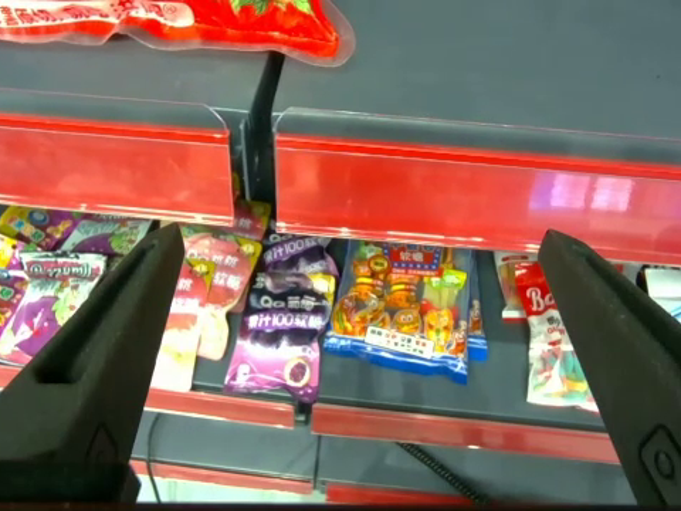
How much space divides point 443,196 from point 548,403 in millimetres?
414

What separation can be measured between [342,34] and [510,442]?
46.8 centimetres

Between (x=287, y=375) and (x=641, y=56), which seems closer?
(x=641, y=56)

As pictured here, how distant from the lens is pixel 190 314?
527 millimetres

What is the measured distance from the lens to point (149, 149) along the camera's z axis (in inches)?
7.36

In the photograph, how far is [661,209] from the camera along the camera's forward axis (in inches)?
7.50

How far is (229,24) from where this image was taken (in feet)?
0.67

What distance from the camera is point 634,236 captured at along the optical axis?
0.20 meters

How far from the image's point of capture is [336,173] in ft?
0.62

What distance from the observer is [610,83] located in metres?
0.20

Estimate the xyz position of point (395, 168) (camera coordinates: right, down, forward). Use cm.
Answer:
(2.1, -3.5, 18.5)

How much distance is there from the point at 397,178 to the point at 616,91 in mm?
100

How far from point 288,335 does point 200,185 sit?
0.35 meters

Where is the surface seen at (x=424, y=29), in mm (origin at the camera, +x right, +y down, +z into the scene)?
(39, -106, 218)

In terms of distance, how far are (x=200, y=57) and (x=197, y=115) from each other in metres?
0.04

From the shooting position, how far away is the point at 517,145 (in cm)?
18.6

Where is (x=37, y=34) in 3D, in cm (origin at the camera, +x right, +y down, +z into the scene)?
(-13.8, -10.1, 20.7)

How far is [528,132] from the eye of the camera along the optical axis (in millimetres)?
184

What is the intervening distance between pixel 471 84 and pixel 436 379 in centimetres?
38.9

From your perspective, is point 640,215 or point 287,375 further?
point 287,375

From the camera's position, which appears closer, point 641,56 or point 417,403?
point 641,56
